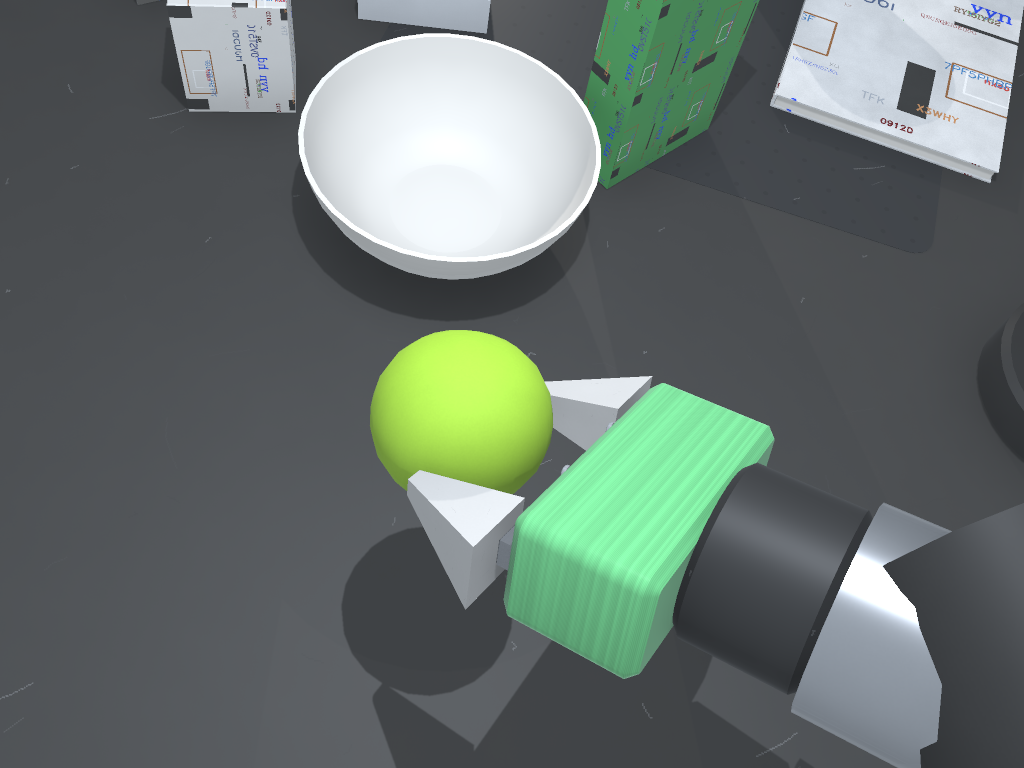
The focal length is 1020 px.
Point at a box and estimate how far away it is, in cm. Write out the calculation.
Location: (235, 54)
Edges: (177, 55), (294, 55)
Apparent size = 294 - 177 = 117 px
True size ≈ 7.1 cm
Distance = focal length · true size / apparent size = 1020 · 7.1 / 117 = 61.9 cm
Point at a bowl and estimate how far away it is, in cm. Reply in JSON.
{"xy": [449, 154], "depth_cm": 66.8}
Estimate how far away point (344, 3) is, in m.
0.735
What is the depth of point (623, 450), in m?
0.358
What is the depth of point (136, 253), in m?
0.608
